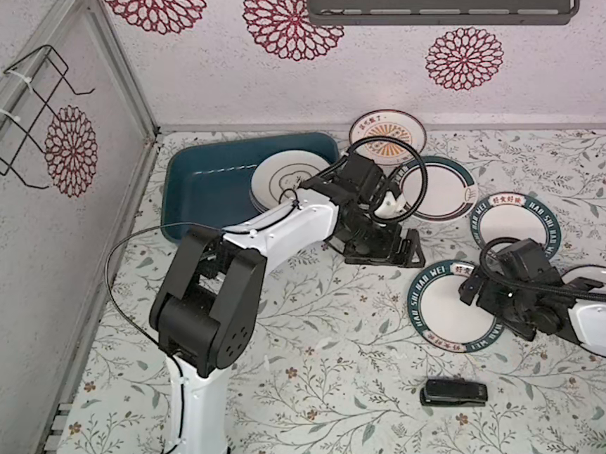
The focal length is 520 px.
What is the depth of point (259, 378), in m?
0.870
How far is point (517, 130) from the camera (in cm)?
125.3
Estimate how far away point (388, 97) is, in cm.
123.8
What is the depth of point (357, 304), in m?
0.958
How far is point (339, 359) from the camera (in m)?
0.891
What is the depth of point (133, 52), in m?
1.117
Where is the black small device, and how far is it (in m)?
(435, 391), 0.818 m
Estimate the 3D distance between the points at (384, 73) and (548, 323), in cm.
69.2
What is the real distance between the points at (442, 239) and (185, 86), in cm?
66.7
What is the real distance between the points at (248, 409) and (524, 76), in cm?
89.0
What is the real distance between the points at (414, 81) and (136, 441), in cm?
87.2
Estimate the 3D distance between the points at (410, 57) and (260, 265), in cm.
74.4
